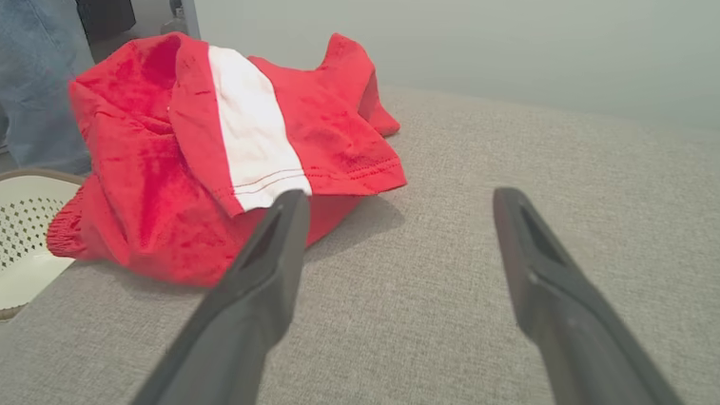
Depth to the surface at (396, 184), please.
28.2 cm
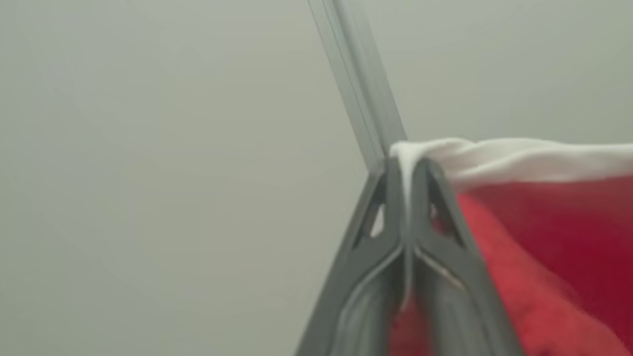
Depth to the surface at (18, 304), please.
57.8 cm
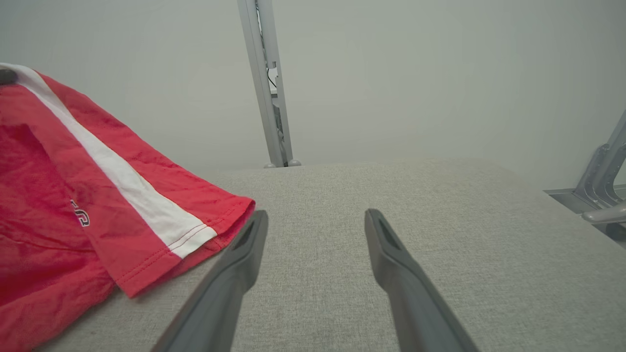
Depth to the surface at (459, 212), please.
27.0 cm
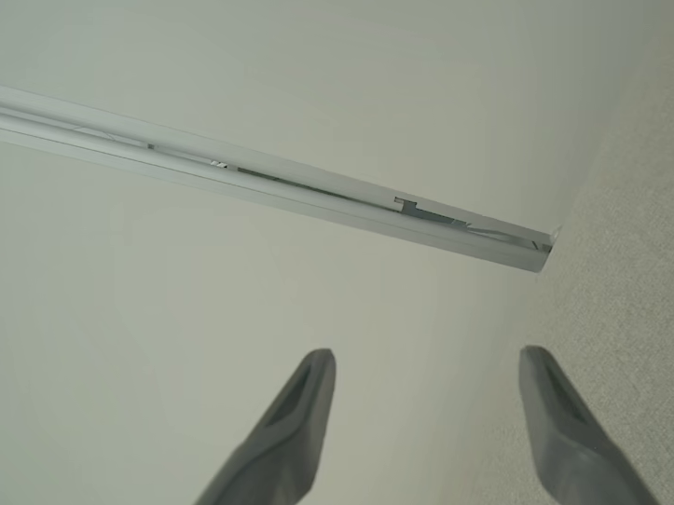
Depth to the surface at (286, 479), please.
7.9 cm
